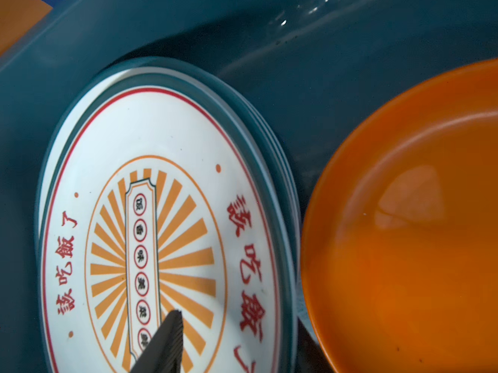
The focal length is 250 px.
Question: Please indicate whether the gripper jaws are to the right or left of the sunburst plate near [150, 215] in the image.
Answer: Right

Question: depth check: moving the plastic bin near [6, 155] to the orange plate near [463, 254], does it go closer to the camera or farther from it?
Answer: Closer

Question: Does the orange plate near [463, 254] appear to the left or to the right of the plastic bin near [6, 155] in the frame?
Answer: Right

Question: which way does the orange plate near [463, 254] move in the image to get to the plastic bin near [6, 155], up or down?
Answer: Up

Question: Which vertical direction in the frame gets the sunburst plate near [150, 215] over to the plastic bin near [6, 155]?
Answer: Up

